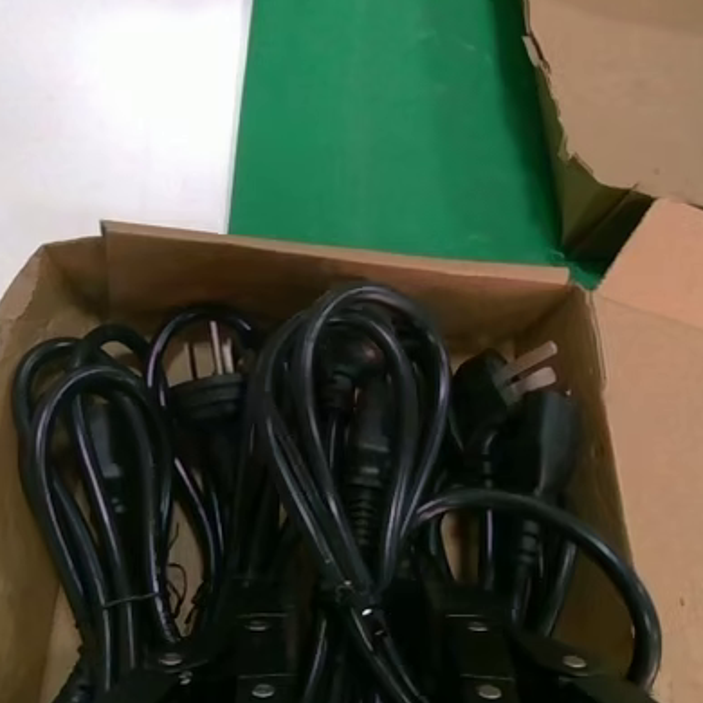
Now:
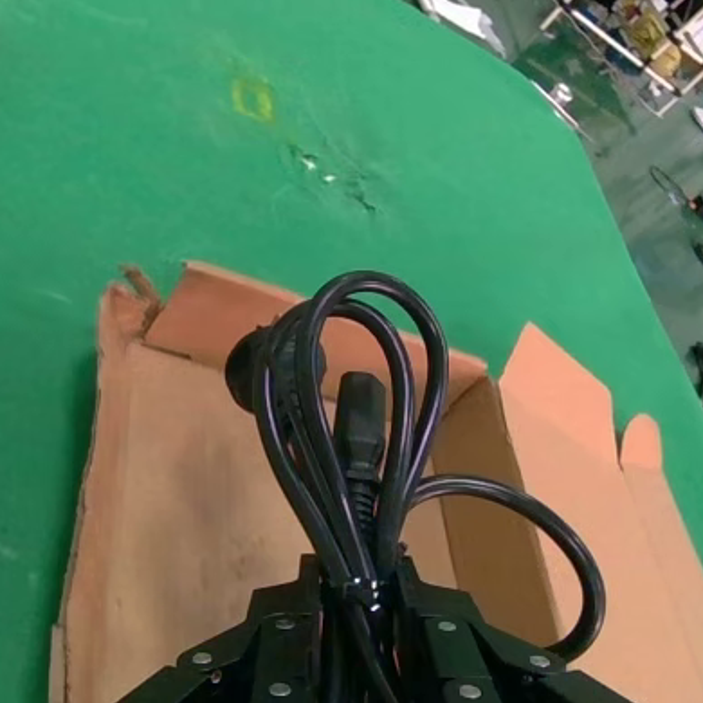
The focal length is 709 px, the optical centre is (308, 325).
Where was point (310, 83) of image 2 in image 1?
out of view
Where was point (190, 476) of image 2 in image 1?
[569, 16]
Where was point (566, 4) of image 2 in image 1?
out of view
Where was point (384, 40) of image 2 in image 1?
out of view
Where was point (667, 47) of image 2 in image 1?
out of view
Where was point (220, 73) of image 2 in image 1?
out of view
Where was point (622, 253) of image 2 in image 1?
out of view
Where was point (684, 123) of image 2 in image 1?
out of view
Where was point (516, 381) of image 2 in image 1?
out of view
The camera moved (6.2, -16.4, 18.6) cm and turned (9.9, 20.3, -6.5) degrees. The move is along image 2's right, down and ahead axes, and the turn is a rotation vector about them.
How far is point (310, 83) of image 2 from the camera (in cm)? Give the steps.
Same point in image 1: out of view, so can't triangulate
Estimated depth ~ 55.1 cm
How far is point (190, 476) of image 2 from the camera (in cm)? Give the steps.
Same point in image 1: (569, 16)
Lens distortion: small
Corrected for the turn = (569, 16) rotated by (-9.9, -20.3, 6.5) degrees = (323, 183)
Shift in y = 183 - 476 = -293 px
Pixels from centre = 183 - 325 = -142 px
Depth = (focal length * move down - pixels from centre * move ahead) / shift = (709 * (-16.4) - (-142) * 18.6) / (-293) = (-11627.6 - (-2641.2)) / (-293) = -8986.4 / (-293) = 30.7 cm
